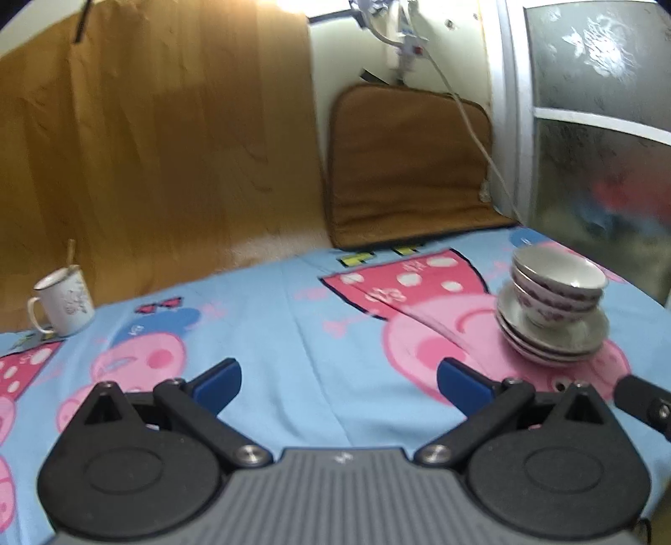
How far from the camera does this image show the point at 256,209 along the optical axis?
1.631ft

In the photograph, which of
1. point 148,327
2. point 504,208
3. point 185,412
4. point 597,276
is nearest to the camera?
point 185,412

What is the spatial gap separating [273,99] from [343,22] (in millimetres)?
194

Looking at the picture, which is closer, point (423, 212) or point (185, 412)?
point (185, 412)

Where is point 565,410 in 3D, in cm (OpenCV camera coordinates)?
(5.9, 3.2, 6.3)

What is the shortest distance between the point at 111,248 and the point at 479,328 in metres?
0.56

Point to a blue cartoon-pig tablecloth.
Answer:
(293,319)

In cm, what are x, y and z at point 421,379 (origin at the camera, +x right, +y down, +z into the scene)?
(6.0, 7.0, 23.1)

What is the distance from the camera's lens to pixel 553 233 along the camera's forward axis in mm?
571

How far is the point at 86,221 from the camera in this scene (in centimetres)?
38.7

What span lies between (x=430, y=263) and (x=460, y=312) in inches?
4.83

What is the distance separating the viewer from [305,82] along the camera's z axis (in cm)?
42.3

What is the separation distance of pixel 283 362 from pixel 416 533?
0.24 m

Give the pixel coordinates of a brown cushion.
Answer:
(407, 167)

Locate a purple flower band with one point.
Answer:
(560, 285)

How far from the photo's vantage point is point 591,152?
409 millimetres

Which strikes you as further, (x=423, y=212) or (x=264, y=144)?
(x=423, y=212)

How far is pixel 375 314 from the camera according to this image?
31.9 centimetres

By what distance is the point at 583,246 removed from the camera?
501mm

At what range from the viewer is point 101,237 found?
409 millimetres
